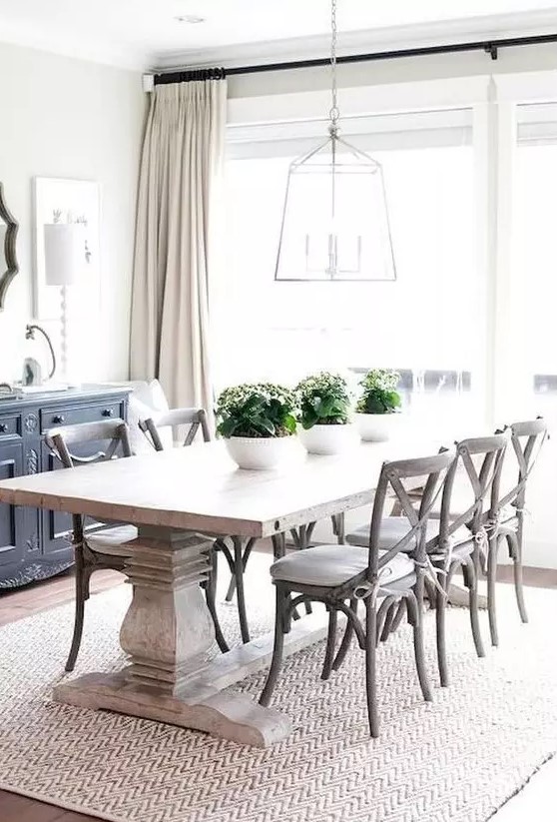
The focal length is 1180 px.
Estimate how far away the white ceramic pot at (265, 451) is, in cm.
412.5
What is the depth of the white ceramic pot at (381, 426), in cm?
485.5
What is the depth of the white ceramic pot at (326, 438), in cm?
449.6
